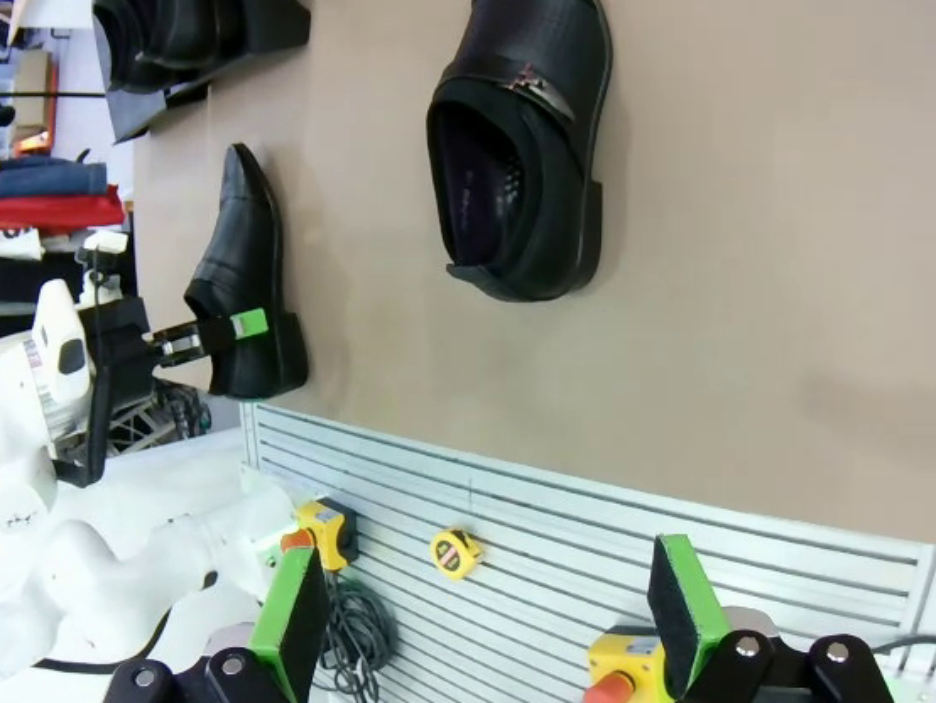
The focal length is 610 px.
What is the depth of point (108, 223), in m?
1.595
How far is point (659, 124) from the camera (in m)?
0.345
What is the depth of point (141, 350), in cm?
45.1
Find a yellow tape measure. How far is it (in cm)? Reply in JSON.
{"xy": [453, 551], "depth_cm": 70.2}
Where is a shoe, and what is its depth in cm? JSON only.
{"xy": [514, 114], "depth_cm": 31.4}
